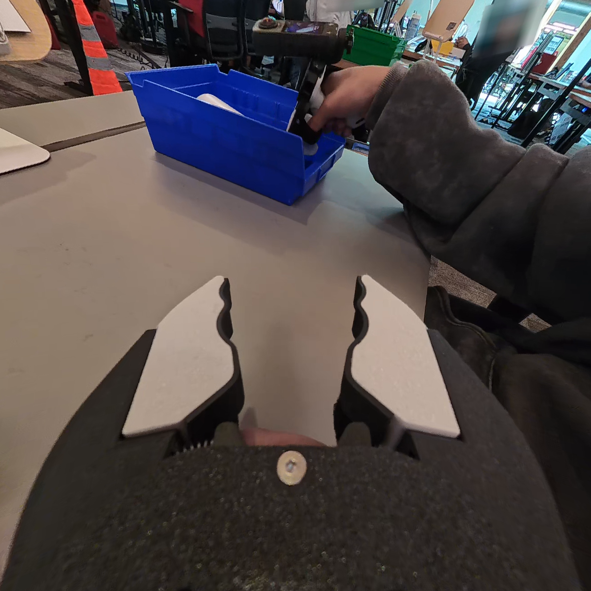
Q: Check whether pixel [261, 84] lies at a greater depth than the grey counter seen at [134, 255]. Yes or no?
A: yes
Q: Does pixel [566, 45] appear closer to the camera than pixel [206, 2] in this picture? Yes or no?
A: no
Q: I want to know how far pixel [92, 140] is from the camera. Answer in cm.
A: 41.7
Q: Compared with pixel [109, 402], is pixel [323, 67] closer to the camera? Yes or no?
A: no
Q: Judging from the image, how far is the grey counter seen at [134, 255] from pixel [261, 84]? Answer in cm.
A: 42.1
